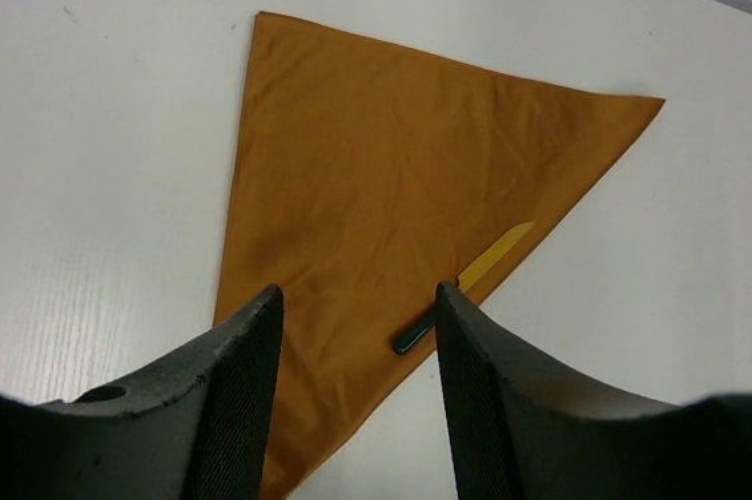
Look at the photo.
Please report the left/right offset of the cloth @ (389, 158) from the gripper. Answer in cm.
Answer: right 3.0
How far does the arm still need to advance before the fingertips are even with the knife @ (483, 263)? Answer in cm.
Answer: 21.0
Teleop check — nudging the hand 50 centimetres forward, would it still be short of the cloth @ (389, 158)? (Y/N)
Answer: N
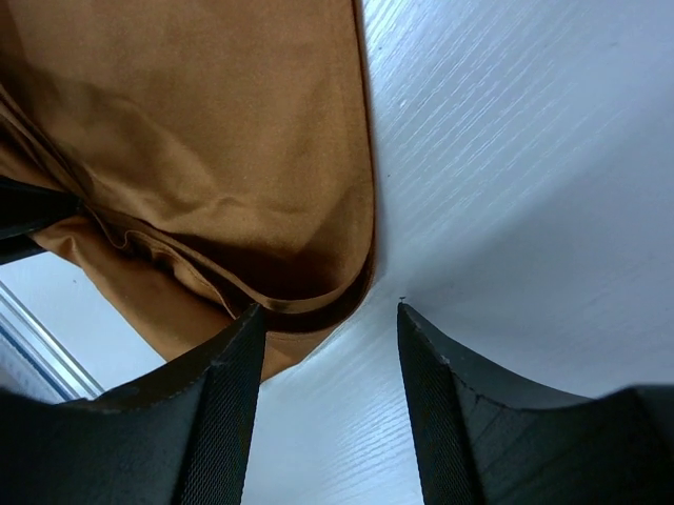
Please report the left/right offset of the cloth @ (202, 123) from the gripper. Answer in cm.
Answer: left 4.8
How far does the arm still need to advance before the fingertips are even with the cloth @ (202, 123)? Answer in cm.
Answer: 5.8
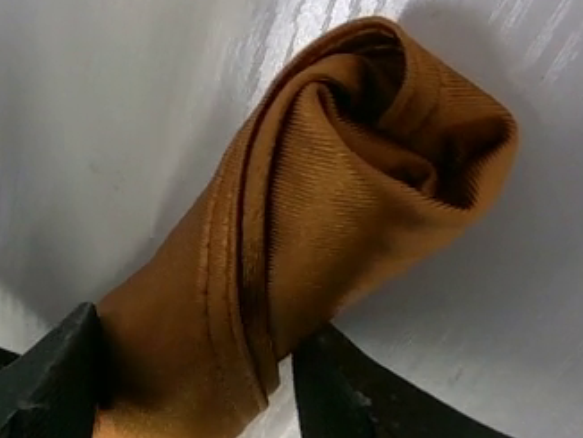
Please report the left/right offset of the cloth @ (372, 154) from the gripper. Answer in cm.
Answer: right 2.8
